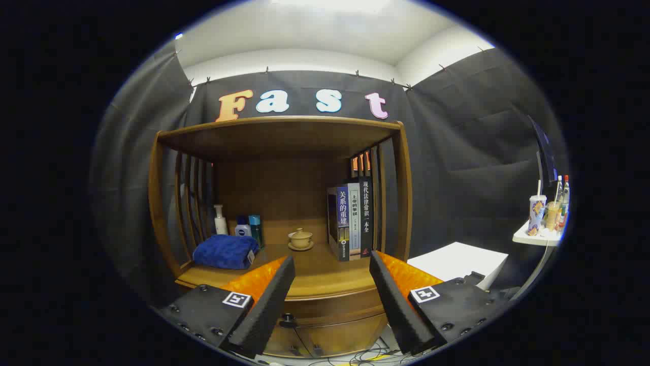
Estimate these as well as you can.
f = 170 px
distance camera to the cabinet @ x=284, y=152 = 527 mm
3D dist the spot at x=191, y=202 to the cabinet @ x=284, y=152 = 362 mm
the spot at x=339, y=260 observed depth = 443 mm
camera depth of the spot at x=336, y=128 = 342 mm
